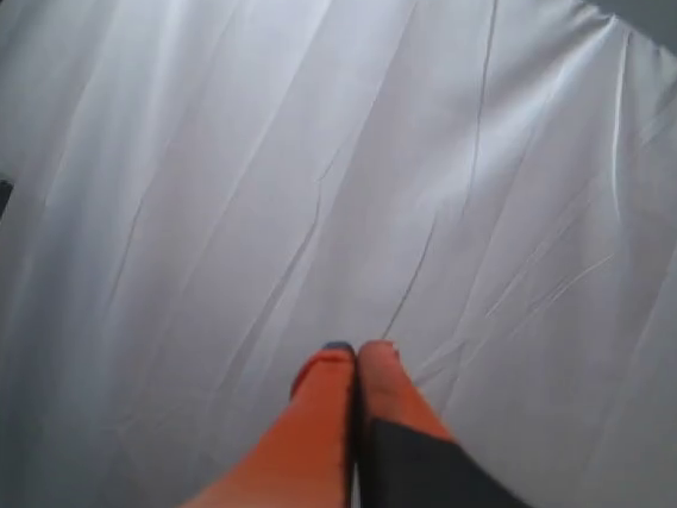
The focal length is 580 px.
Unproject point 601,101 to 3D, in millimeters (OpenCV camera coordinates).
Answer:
(411, -238, 904)

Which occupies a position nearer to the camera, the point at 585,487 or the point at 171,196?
the point at 171,196

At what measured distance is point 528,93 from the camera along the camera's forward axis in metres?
0.88

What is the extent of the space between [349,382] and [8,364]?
81.7 cm

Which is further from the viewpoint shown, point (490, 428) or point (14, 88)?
point (490, 428)

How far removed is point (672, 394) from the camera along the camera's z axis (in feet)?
3.02

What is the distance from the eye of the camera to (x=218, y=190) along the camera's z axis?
0.80m

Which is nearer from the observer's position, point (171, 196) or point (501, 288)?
point (171, 196)

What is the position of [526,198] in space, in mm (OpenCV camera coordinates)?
(287, -86, 887)

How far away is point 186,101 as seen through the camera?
2.591ft

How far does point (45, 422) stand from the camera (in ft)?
2.60

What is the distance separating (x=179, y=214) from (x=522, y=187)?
0.51 meters

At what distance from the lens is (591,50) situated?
2.946 ft

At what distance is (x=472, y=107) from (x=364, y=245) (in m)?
0.27

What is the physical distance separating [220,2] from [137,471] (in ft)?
2.10

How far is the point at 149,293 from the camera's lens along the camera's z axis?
796 millimetres

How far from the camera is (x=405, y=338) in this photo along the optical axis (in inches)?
33.84

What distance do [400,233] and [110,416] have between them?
464mm

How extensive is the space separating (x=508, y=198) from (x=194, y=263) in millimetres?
471

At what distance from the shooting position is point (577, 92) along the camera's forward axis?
2.944 ft

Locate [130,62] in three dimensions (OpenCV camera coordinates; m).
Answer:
(-0.275, -0.254, 0.776)
